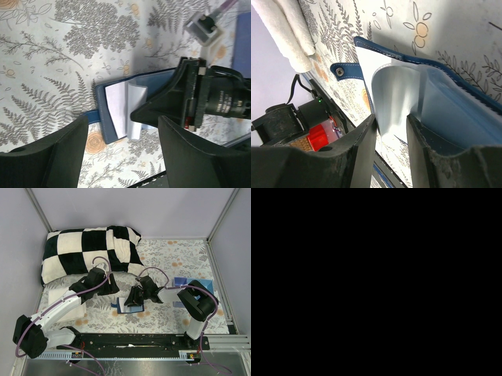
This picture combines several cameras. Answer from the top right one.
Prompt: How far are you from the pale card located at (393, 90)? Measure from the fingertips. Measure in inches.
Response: 1.1 inches

